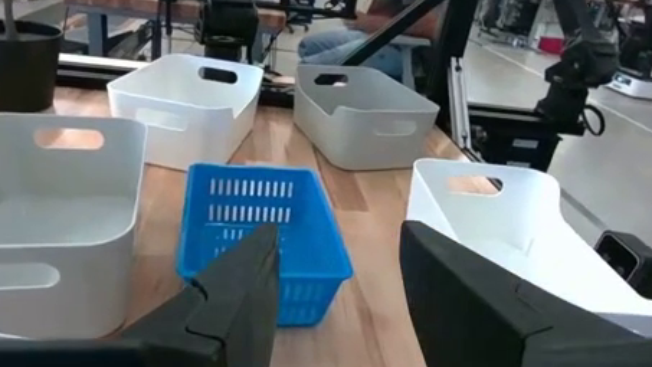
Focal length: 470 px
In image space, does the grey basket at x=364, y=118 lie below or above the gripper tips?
The grey basket at x=364, y=118 appears above the gripper tips in the 2D image.
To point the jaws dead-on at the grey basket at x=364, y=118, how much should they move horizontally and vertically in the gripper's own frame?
It's 6.1 cm right and 8.2 cm down.
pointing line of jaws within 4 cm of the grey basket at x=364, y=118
No.
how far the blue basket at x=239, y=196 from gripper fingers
About 32.4 cm.
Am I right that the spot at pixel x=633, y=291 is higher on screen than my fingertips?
No.
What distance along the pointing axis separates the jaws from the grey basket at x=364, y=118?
About 43.7 cm, forward only.
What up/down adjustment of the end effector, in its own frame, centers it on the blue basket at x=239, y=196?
Move 11.8 cm down.
